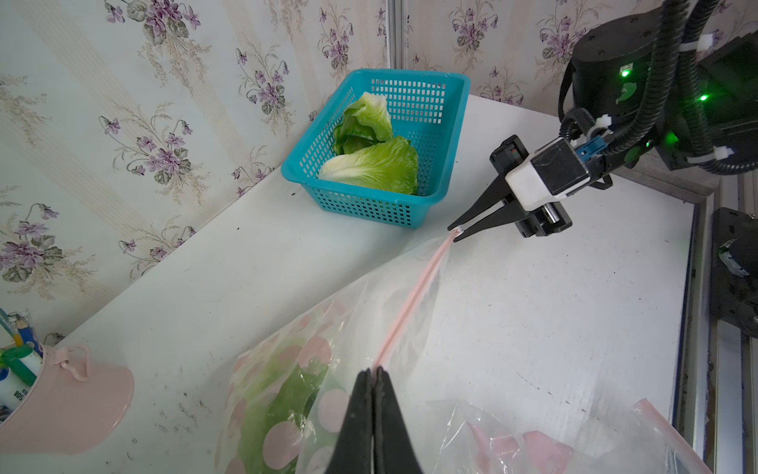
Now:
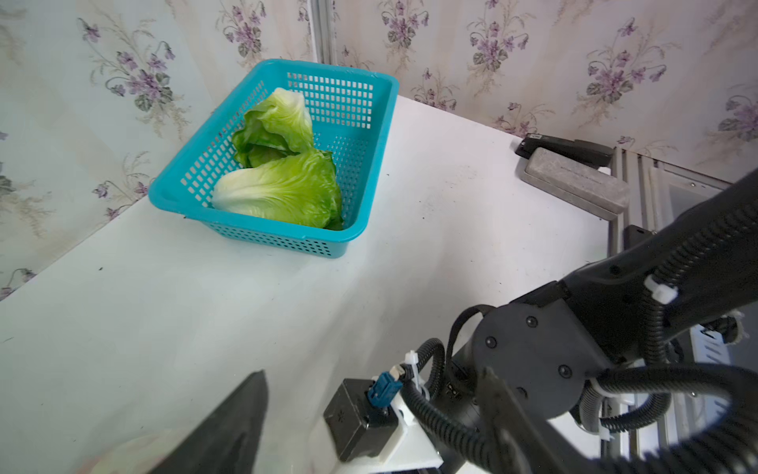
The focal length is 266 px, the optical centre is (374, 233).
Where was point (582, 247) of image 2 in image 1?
[663, 229]
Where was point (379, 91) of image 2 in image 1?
[451, 88]
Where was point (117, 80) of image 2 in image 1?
[253, 91]
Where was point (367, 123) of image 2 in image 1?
[438, 119]
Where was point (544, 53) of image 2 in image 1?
hidden
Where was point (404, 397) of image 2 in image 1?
moved
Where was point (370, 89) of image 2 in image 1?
[442, 88]
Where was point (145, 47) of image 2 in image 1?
[272, 66]
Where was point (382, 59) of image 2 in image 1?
[450, 62]
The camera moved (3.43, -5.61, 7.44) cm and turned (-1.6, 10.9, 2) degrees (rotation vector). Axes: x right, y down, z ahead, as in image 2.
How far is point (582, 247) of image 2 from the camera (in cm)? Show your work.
Match in image 1: (663, 229)
Lens distortion: small
With the camera's turn undone = (663, 229) rotated by (1.6, -10.9, -2) degrees = (571, 215)
Shift in y = 215 − 247 = -32 px
Pixels from centre = 215 − 233 = -18 px
Depth = (focal length × move down − pixels from centre × move ahead) ÷ shift = (266 × (-5.61) − (-18) × 7.44) ÷ (-32) = (-1492.26 − (-133.92)) ÷ (-32) = -1358.34 ÷ (-32) = 42.4 cm
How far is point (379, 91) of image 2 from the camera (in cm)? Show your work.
Match in image 1: (451, 88)
Lens distortion: small, but non-square pixels can throw off triangulation
Depth by eye ≈ 49.4 cm
